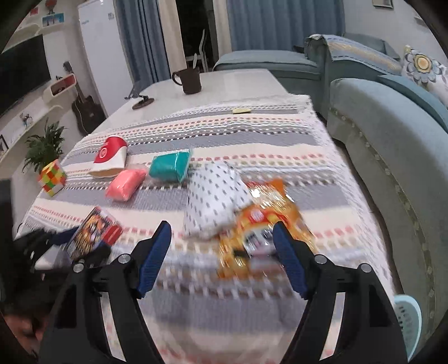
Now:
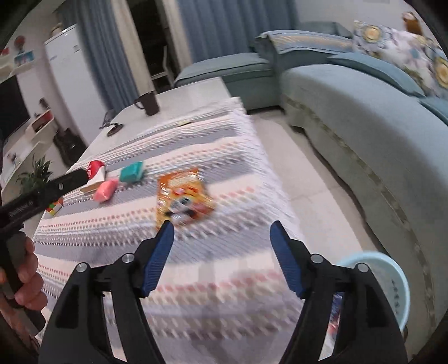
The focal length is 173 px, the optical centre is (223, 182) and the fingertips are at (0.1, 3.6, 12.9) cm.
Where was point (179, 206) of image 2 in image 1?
[260, 242]
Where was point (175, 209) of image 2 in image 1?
[253, 247]
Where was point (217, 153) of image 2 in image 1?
[298, 164]
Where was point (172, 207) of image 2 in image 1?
[248, 243]
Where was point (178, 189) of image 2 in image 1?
[256, 212]
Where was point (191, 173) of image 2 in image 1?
[274, 189]
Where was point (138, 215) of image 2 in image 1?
[181, 242]
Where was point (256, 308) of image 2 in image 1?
out of view
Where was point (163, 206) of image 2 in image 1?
[232, 238]
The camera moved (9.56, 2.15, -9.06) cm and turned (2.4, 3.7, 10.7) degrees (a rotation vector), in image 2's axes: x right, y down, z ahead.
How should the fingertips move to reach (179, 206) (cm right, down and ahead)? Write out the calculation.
Match in image 1: (260, 242)
Lens distortion: small
Without the rotation = (260, 242) rotated by (-2.4, -3.7, -10.7) degrees = (260, 242)
Parallax in x = 260 - 179 = 81 px
Pixels from centre = 260 - 223 = 37 px
Depth = (focal length * move right - pixels from centre * move ahead) / parallax = (173 * 9.56 - 37 * (-9.06)) / 81 = (1653.88 - (-335.22)) / 81 = 1989.1 / 81 = 24.6 cm
Right of the camera ~ -6.5 cm
Down from the camera ~ 3.5 cm
Offset = (right, down, depth) - fingertips = (-6.5, 3.5, 24.6) - (0.1, 3.6, 12.9) = (-6.6, -0.1, 11.7) cm
Between the fingers? no
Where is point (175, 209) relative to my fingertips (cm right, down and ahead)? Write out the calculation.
Match in image 1: (253, 247)
Lens distortion: small
Without the rotation = (253, 247) rotated by (-2.4, -3.7, -10.7) degrees = (254, 249)
Parallax in x = 254 - 175 = 79 px
Pixels from centre = 254 - 223 = 31 px
Depth = (focal length * move right - pixels from centre * move ahead) / parallax = (173 * 9.56 - 31 * (-9.06)) / 79 = (1653.88 - (-280.86)) / 79 = 1934.74 / 79 = 24.5 cm
Right of the camera ~ -7.0 cm
Down from the camera ~ 3.9 cm
Offset = (right, down, depth) - fingertips = (-7.0, 3.9, 24.5) - (0.1, 3.6, 12.9) = (-7.1, 0.3, 11.6) cm
Between the fingers? no
